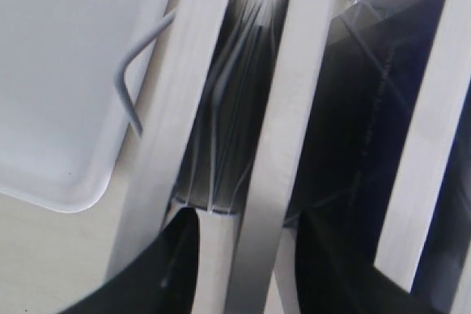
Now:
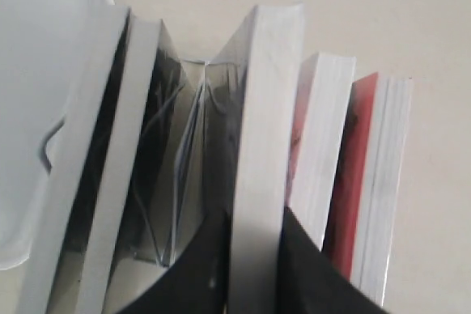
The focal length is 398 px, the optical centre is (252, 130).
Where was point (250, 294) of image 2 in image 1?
moved
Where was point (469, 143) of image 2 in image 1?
out of view
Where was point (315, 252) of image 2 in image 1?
on the gripper
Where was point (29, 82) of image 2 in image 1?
[94, 5]
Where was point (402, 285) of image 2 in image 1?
out of view
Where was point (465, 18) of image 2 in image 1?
out of view
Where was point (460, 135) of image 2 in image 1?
out of view
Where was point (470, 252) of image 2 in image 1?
out of view
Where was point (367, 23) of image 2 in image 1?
out of view
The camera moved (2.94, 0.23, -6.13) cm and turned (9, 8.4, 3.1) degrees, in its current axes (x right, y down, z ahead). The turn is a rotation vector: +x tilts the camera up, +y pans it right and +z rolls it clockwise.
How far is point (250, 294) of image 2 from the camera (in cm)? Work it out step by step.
In image 1: it moved, so can't triangulate
Depth ≈ 9.3 cm
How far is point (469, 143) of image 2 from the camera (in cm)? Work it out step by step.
In image 1: out of view, so can't triangulate
Depth ≈ 40.9 cm
